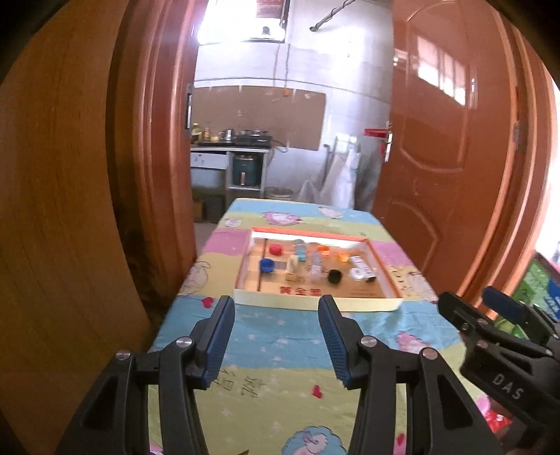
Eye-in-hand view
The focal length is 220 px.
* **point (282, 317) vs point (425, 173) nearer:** point (282, 317)
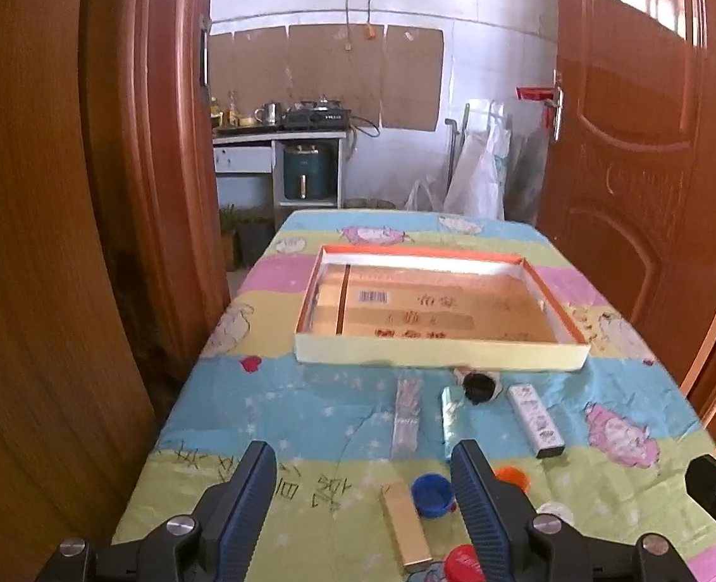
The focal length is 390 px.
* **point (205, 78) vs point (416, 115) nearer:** point (205, 78)
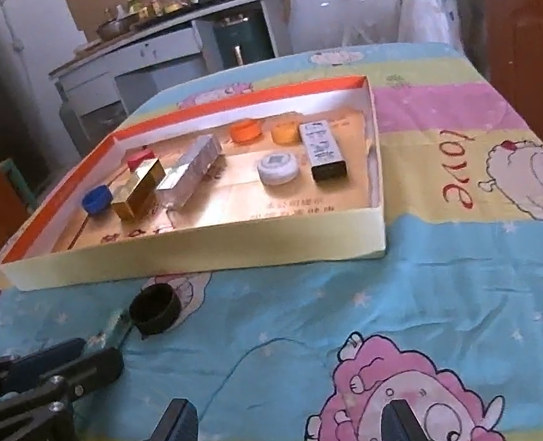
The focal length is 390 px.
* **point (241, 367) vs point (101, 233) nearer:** point (241, 367)
